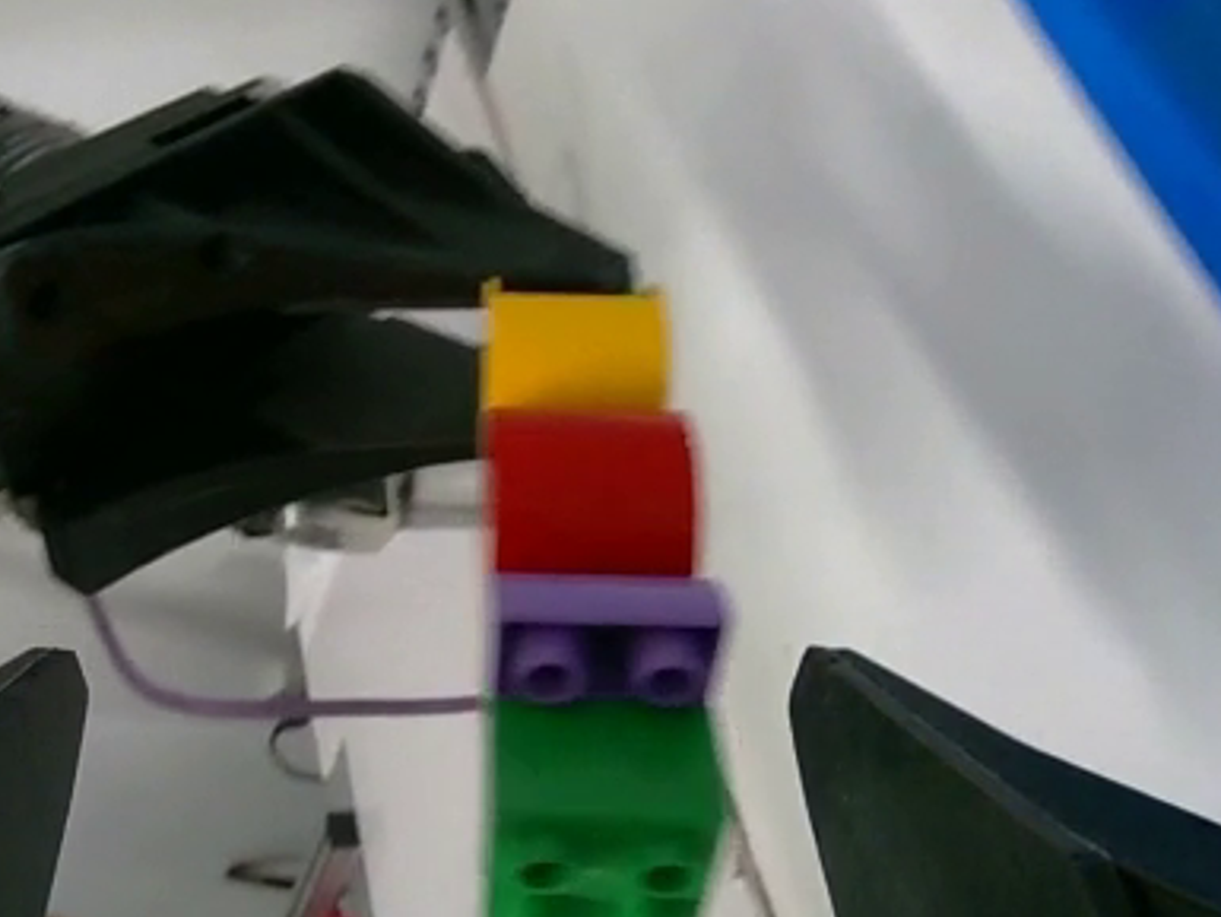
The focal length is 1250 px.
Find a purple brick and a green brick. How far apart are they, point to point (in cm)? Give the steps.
Purple brick: at (575, 639), depth ~ 17.5 cm
Green brick: at (604, 791), depth ~ 16.8 cm
Difference in the image plane ~ 2.0 cm
Depth difference = 17.5 - 16.8 = 0.7 cm
Distance = sqrt(difference in the image plane**2 + depth difference**2) = sqrt(2.0**2 + 0.7**2) = 2.1 cm
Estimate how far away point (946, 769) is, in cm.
10.5
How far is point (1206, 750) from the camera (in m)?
0.27
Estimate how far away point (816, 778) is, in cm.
14.1
